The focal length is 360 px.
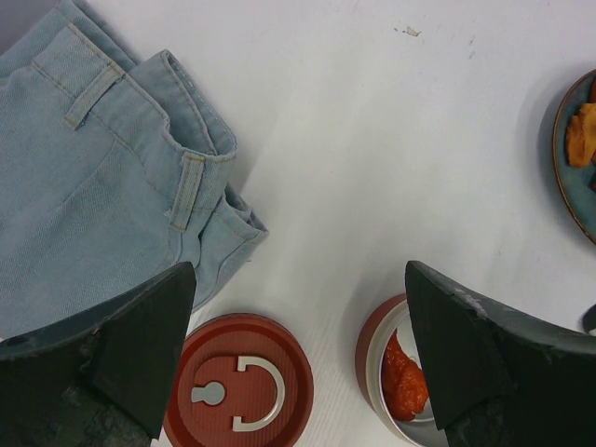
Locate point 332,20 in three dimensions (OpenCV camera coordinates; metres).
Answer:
(0.028, -0.194, 0.346)

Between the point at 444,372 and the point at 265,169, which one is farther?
the point at 265,169

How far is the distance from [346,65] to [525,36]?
0.208 meters

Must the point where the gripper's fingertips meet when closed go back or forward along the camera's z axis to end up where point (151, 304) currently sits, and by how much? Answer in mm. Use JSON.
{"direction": "back", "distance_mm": 43}

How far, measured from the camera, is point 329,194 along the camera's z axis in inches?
12.63

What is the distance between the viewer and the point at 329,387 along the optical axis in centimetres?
29.8

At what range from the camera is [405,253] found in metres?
0.326

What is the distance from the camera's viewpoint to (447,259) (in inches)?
13.09

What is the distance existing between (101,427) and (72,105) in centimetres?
26.7

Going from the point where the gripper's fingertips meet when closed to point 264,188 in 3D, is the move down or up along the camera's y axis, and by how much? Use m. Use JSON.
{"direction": "up", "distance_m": 0.048}

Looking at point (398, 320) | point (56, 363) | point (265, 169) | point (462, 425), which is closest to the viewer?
point (56, 363)

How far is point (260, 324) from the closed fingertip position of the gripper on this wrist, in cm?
14.4

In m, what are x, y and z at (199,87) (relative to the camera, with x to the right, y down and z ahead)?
(-0.090, -0.117, 0.312)

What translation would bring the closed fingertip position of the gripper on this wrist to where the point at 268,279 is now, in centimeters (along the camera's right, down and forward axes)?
(-2.6, 2.8, 15.2)

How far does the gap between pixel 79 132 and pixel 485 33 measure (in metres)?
0.397

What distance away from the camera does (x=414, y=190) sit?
1.103 ft

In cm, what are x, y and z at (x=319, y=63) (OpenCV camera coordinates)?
(1.5, -14.8, 33.6)

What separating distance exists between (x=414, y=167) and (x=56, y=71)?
0.303 metres

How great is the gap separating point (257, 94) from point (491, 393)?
29.6 centimetres

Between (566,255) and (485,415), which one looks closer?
(485,415)

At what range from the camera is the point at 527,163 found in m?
0.362

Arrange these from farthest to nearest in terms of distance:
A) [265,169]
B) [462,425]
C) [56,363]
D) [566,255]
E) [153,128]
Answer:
[566,255] > [265,169] > [153,128] > [462,425] > [56,363]

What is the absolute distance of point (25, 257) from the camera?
10.13 inches

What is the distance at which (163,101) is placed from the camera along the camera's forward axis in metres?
0.278

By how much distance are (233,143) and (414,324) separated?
18.2cm

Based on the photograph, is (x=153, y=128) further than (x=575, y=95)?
No

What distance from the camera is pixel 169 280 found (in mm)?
121
